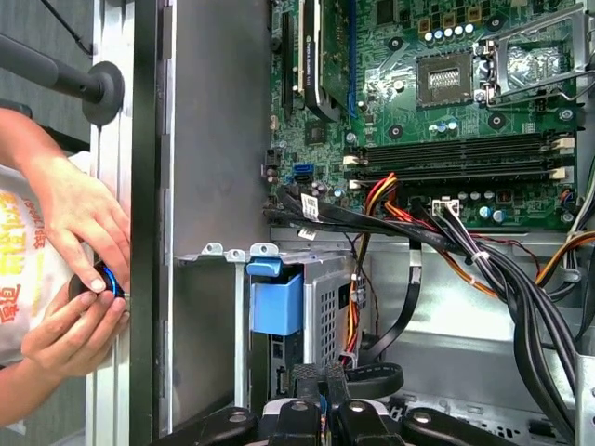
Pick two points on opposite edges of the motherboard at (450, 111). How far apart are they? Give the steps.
True span: about 24.4 cm
Edges: (271, 101), (576, 118)
Span in the image = sqrt((576 - 271)^2 + (118 - 101)^2) = 305 px
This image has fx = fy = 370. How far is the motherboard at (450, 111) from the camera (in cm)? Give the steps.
Depth = focal length * true span / span in the image = 370 * 24.4 / 305 = 29.6 cm
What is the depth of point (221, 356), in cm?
28.6
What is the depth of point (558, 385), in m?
0.18
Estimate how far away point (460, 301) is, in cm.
30.0
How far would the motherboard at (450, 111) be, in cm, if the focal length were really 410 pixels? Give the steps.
Depth = focal length * true span / span in the image = 410 * 24.4 / 305 = 32.8 cm
